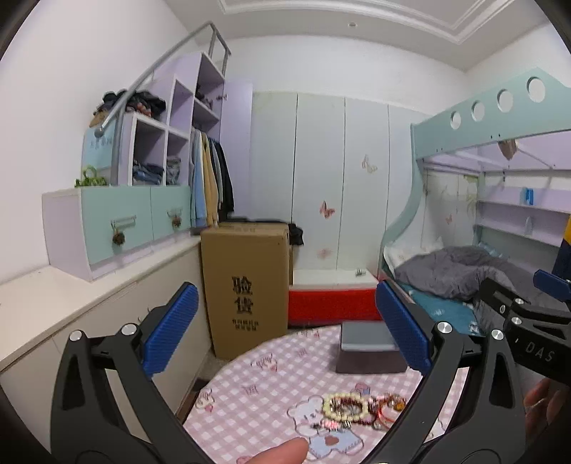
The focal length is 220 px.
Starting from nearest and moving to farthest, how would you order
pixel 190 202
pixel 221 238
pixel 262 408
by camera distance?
pixel 262 408 → pixel 221 238 → pixel 190 202

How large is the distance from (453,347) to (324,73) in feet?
6.657

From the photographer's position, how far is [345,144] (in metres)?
1.652

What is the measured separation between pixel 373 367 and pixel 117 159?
0.970 metres

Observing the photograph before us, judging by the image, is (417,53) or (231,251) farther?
(417,53)

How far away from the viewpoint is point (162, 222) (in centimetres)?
89.4

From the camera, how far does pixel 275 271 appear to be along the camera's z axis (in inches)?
41.83

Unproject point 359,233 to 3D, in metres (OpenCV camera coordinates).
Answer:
(0.593, 0.106, 1.743)

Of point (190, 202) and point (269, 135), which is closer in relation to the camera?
point (190, 202)

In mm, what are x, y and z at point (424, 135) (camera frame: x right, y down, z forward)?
(1081, -667, 1396)

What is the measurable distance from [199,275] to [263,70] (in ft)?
5.523

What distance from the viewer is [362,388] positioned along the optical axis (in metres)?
0.288

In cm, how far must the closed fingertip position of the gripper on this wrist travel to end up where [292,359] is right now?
35.0

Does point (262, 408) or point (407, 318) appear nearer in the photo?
point (407, 318)

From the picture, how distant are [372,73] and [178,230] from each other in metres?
1.977

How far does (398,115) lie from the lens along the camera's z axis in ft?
5.217

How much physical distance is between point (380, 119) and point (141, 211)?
71.34 inches

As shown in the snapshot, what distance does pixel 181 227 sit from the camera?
3.484 feet

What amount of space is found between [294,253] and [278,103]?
1238 millimetres

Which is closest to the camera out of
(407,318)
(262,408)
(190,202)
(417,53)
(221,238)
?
(407,318)

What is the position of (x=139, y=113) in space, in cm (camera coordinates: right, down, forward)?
(-59.8, -43.1, 66.3)

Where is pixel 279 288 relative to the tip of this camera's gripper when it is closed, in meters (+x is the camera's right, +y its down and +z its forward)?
(-0.038, 0.309, 0.951)

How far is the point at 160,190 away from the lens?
0.864 metres

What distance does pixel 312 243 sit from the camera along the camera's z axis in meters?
1.768

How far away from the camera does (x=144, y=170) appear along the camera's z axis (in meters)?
0.748

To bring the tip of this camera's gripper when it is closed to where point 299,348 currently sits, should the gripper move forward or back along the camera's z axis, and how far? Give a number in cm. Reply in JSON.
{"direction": "forward", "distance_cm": 28.7}

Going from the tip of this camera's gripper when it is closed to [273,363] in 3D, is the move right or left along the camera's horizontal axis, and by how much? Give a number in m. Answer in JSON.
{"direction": "left", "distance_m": 0.027}
